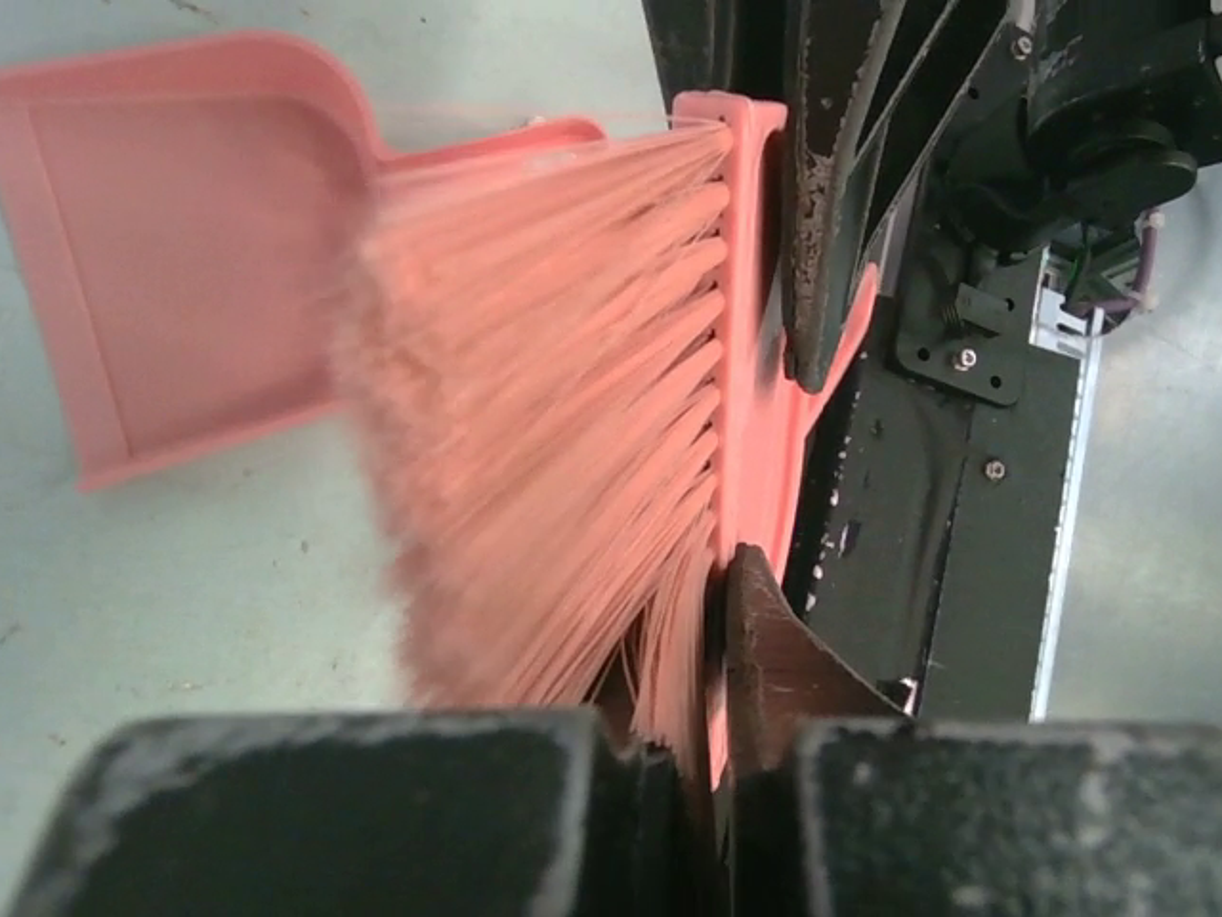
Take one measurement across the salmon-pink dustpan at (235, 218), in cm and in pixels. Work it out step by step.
Physical size: about 19.7 cm
Edges: (26, 283), (558, 120)
Size in pixels = sqrt((558 - 26)^2 + (283 - 120)^2) = 556 px
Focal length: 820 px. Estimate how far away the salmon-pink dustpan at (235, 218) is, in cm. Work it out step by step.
Distance = focal length * physical size / size in pixels = 820 * 19.7 / 556 = 29.1 cm
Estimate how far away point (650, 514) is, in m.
0.09
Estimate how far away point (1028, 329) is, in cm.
39.8
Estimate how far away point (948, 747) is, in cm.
3.4
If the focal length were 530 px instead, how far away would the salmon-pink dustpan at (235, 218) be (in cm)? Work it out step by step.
Distance = focal length * physical size / size in pixels = 530 * 19.7 / 556 = 18.8 cm
